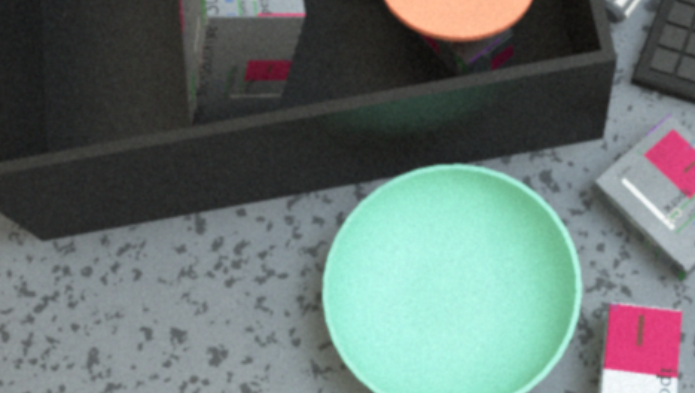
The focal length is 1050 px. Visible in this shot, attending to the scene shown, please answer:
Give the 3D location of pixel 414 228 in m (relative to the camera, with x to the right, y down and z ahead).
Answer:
(0.045, 0.022, 0.701)

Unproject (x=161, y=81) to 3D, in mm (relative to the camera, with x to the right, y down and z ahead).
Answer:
(-136, -84, 781)

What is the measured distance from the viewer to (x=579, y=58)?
60.6cm

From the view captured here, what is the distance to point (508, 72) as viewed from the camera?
0.610m

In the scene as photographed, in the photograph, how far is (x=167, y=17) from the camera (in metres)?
0.799

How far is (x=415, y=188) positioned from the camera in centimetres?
68.8

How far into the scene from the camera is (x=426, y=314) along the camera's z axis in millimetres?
688

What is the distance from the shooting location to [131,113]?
2.544ft

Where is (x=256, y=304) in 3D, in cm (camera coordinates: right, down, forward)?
(-6.1, 7.3, 71.4)

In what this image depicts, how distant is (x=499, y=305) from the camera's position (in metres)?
0.682

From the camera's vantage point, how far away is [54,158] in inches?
25.16

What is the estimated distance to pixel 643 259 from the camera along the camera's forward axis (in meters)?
0.680

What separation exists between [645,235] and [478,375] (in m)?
0.141
